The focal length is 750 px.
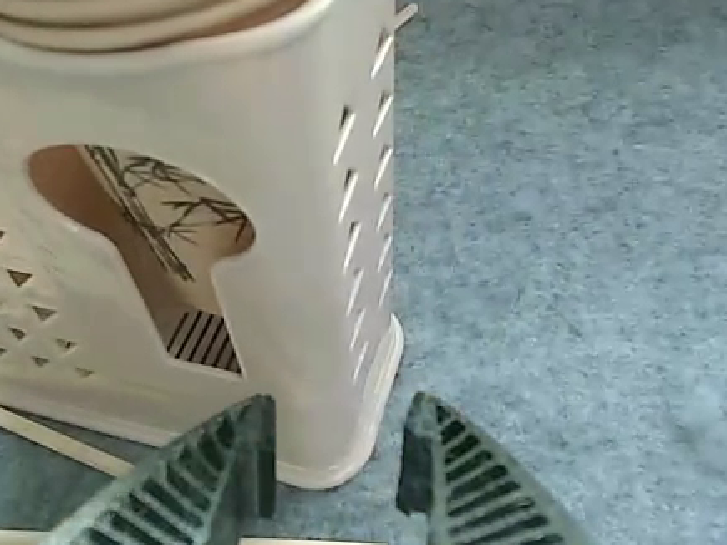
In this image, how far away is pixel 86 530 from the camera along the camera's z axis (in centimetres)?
9.2

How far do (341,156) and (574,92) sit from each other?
0.234 metres

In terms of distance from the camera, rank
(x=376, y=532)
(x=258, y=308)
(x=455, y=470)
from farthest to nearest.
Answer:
(x=376, y=532) → (x=258, y=308) → (x=455, y=470)

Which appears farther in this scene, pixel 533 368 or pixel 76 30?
pixel 533 368

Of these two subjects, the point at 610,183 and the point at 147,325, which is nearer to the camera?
the point at 147,325

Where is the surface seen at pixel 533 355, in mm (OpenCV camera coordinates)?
(58, 28, 260)

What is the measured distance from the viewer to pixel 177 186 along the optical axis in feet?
0.477

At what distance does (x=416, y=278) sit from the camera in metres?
0.283

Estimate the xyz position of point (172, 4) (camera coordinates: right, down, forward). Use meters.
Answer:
(-0.028, -0.040, 0.110)

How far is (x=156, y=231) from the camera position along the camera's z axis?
0.533 ft

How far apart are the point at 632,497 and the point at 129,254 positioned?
0.160 metres

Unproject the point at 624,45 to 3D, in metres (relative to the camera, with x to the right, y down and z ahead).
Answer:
(0.125, -0.109, 0.371)

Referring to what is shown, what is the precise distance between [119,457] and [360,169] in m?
0.136

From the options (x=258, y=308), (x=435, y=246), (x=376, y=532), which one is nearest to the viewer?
(x=258, y=308)

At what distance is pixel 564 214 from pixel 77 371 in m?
0.190

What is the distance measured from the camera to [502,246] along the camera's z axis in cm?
29.2

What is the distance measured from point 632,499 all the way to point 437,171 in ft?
0.498

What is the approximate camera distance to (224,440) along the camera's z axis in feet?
0.387

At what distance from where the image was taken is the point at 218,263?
0.512ft

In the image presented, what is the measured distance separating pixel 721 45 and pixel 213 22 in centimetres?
32.6

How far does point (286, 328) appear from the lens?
172 mm

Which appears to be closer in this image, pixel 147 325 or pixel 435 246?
pixel 147 325

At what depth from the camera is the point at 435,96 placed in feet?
1.160
